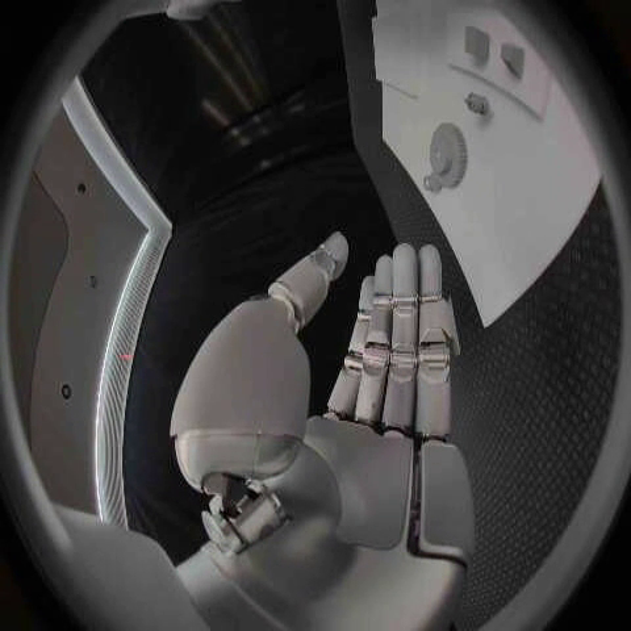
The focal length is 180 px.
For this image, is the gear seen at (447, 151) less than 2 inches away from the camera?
no
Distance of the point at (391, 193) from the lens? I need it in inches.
approx. 14.2 inches
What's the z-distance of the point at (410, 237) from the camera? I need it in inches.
approx. 12.5 inches
